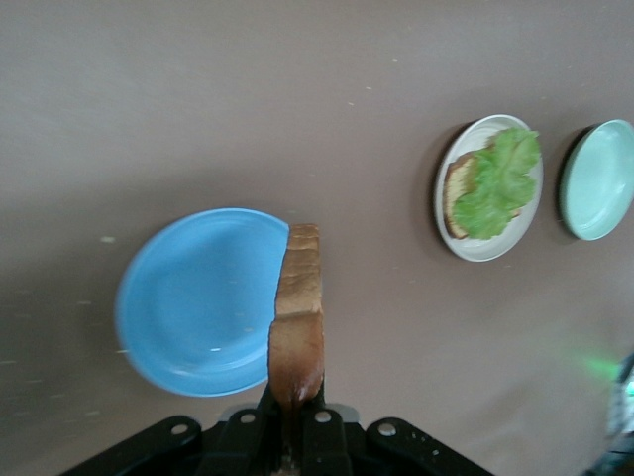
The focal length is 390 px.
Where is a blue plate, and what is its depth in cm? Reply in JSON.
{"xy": [199, 288], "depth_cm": 38.6}
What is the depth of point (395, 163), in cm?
46.9
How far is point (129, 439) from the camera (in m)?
0.11
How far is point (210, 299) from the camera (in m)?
0.40
